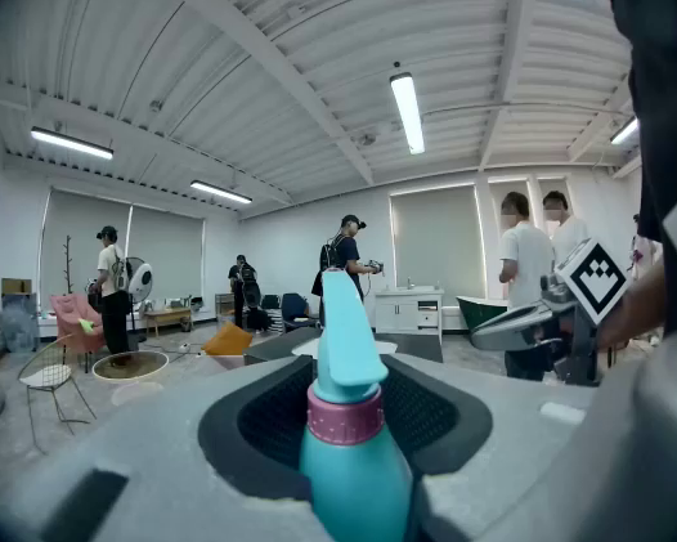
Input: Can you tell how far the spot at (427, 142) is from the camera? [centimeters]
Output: 239.2 cm or so.
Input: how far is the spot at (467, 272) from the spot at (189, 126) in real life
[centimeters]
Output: Somewhere around 465.9 cm.
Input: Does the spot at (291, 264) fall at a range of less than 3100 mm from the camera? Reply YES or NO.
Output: NO
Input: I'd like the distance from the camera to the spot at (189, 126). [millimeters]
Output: Depth: 1718 mm.
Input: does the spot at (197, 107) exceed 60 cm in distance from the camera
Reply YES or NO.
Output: YES
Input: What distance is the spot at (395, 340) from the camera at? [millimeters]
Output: The spot at (395, 340) sits about 922 mm away.
